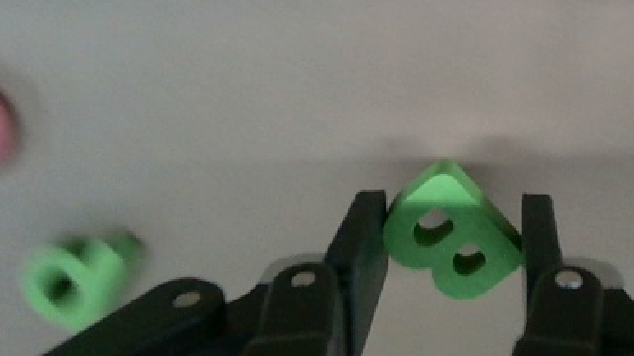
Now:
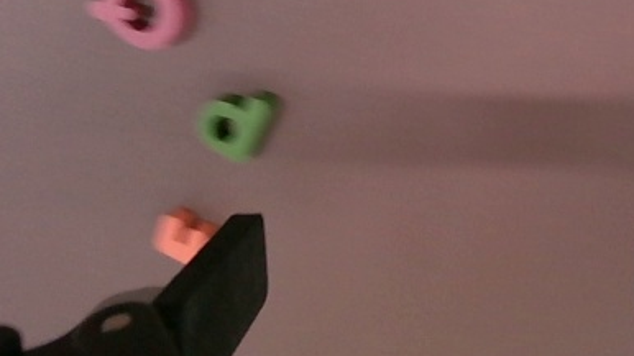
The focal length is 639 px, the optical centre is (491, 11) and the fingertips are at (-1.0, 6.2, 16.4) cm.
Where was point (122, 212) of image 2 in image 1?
out of view
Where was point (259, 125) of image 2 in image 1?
[109, 286]
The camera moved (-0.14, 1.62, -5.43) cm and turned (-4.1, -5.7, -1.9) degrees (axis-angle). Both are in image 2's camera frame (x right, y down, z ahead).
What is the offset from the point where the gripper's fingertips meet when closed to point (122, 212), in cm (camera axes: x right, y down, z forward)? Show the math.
Same point in image 1: out of view, so can't triangulate
Depth ≈ 28.4 cm
Right of the camera ≈ -16.6 cm
Down from the camera ≈ 9.0 cm
Offset = (right, down, depth) − fingertips = (-16.6, 9.0, 28.4) − (-1.0, 6.2, 16.4) = (-15.6, 2.8, 12.0) cm
Between the fingers? no
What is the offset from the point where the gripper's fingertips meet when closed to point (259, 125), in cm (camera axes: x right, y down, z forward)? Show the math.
Same point in image 1: (109, 286)
Lens distortion: small
With the camera's turn undone = (109, 286) rotated by (4.1, 5.7, 1.9) degrees = (192, 210)
Shift in y = 210 − 125 = 85 px
Pixels from centre = 210 − 11 = 199 px
Depth = (focal length × move down − pixels from centre × move ahead) / shift = (639 × 1.62 − 199 × (-5.43)) / 85 = (1035.18 − (-1080.57)) / 85 = 2115.75 / 85 = 24.9 cm
Right of the camera = (x − centre x) × depth / focal length = (259 − 491) × 24.9 / 639 = -9.0 cm
Down from the camera = (y − centre y) × depth / focal length = (125 − 11) × 24.9 / 639 = 4.4 cm
Offset = (right, down, depth) − fingertips = (-9.0, 4.4, 24.9) − (-1.0, 6.2, 16.4) = (-8.0, -1.8, 8.5) cm
Between the fingers? no
